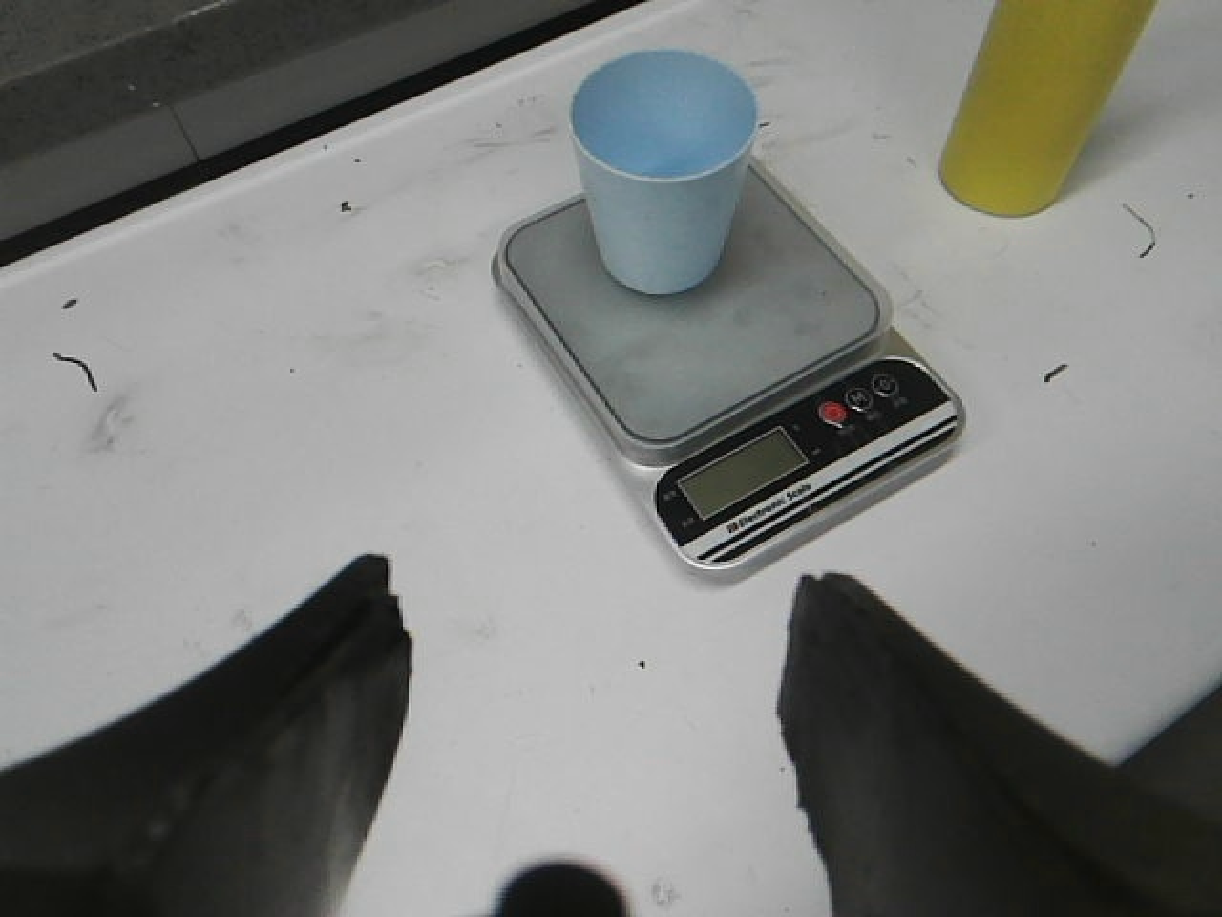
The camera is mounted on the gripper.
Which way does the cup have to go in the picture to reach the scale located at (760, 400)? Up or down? Down
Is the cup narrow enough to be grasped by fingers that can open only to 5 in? Yes
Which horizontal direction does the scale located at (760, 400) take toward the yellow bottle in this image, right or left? Right
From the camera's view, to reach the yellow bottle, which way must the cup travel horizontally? Right
